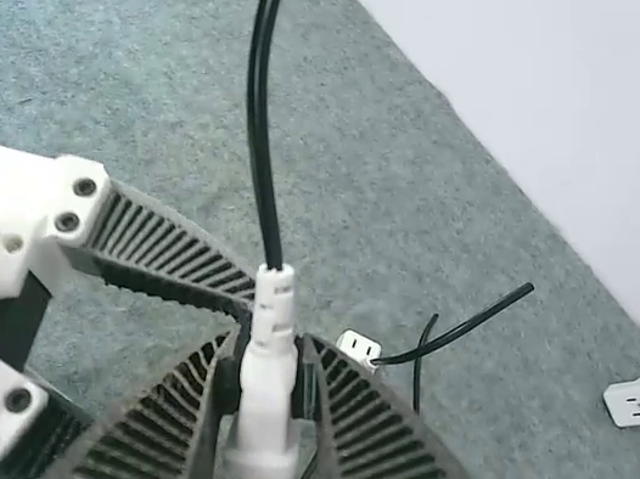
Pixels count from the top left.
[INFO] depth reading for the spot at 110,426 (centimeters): 8.4
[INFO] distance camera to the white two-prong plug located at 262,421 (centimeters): 10.6
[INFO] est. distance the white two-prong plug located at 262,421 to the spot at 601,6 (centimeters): 48.2
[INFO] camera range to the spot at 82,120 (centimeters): 45.3
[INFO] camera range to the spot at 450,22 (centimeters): 57.8
